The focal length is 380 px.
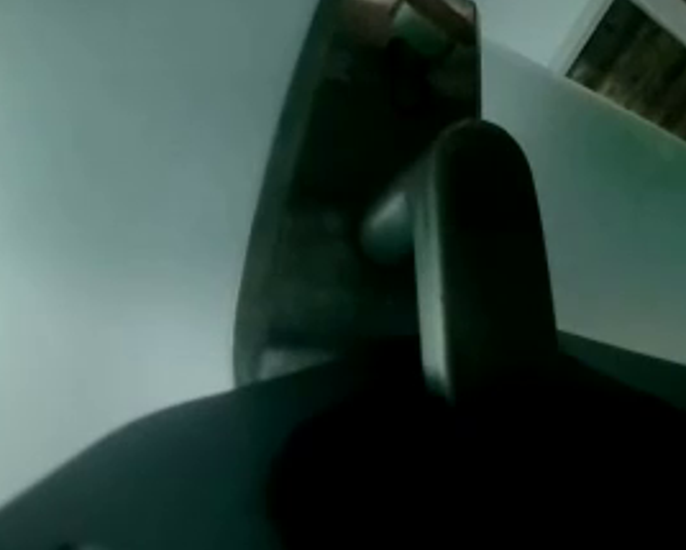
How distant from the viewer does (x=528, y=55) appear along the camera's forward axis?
0.428 meters

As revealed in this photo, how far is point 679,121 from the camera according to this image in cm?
76.8

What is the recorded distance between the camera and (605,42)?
1032mm

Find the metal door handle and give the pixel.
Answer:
(487,264)

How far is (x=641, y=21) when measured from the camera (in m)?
0.854

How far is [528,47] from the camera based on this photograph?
42.9 cm

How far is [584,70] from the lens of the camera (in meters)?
1.146
